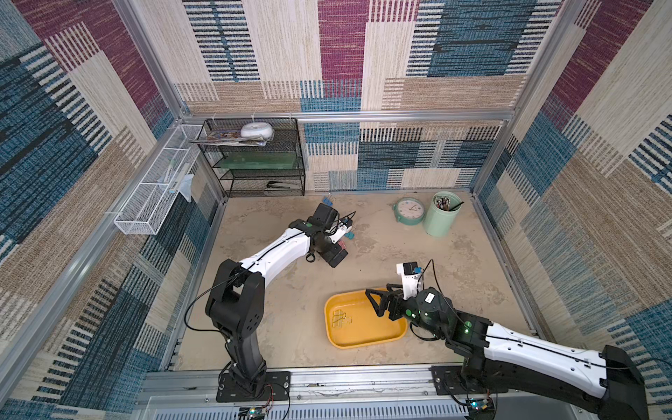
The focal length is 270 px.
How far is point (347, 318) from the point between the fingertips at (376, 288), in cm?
18.3
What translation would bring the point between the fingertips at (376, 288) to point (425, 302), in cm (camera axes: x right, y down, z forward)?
8.0, -2.0, -18.4
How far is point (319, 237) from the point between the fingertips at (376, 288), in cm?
23.1
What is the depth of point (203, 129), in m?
0.919
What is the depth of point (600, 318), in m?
0.683
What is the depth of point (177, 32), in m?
0.758
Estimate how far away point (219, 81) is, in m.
0.864
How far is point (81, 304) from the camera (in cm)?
58.4
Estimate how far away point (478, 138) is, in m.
1.061
